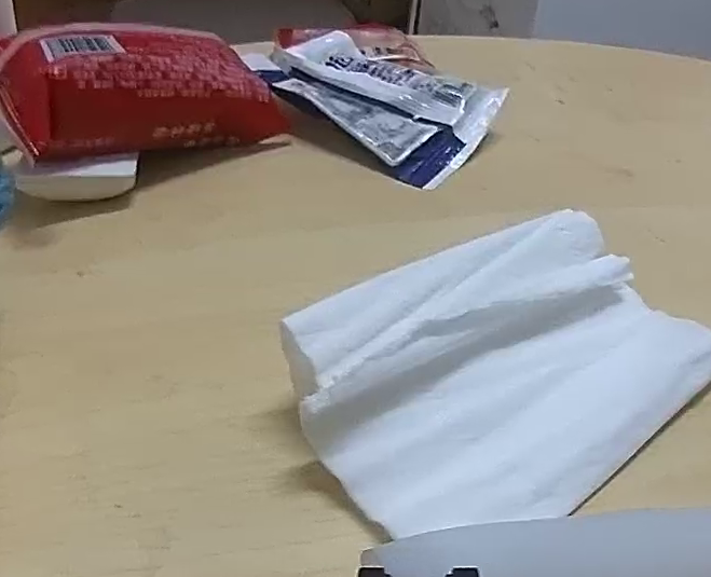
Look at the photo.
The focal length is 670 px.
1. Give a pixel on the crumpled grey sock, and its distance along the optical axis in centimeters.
Crumpled grey sock not found.
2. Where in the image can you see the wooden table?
[148, 424]
